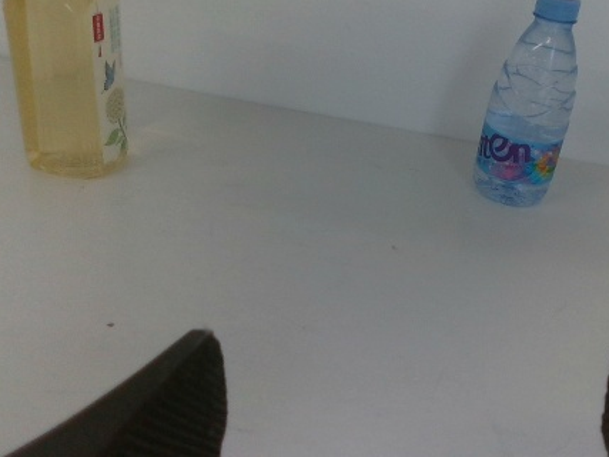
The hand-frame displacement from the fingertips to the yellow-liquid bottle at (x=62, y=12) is 22 cm left, 4 cm up and 33 cm forward.
